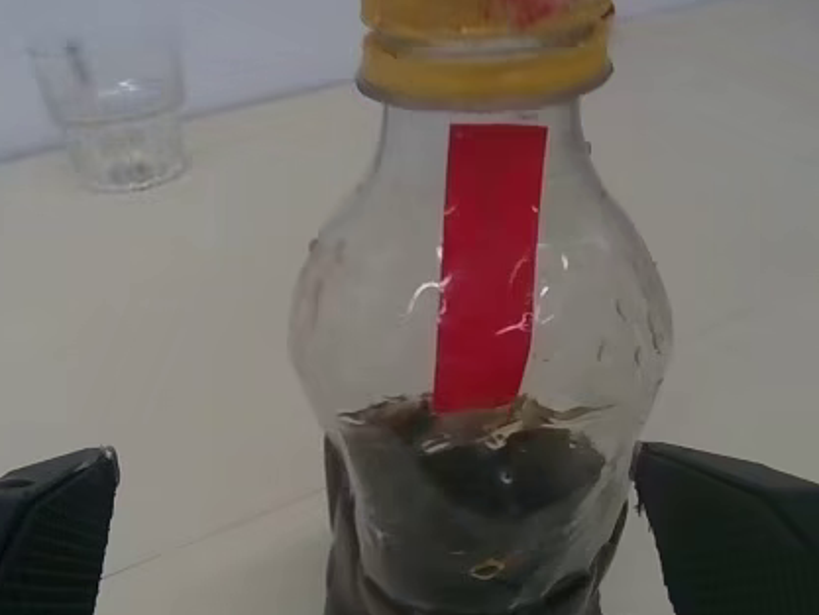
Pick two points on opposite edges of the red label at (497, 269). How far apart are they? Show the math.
Real size: about 1.2 cm
Edges: (442, 266), (534, 272)
Apparent size = sqrt((534 - 442)^2 + (272 - 266)^2) = 92 px
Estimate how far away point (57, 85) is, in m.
0.427
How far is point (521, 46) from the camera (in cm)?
7.8
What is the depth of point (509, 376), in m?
0.106
